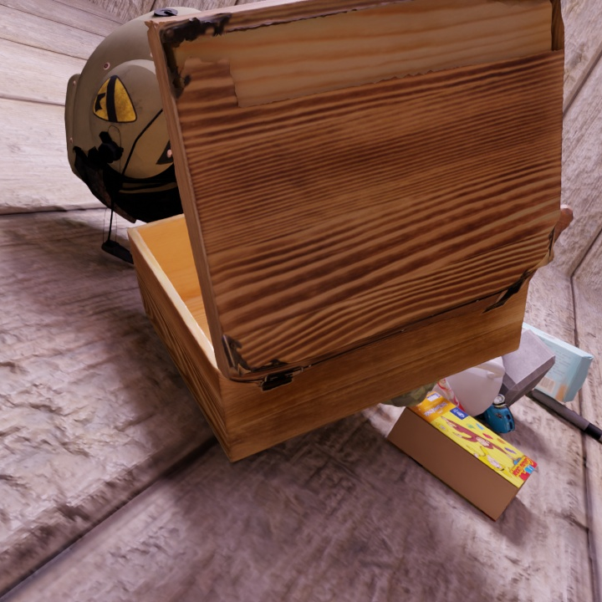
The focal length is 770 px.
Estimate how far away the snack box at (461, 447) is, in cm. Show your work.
Opposite edges: (404, 409), (517, 493)
Actual span: about 13.9 cm
Span in the image = sqrt((517 - 404)^2 + (493 - 409)^2) = 141 px
Distance from the camera = focal length * actual span / span in the image = 770 * 13.9 / 141 = 75.9 cm
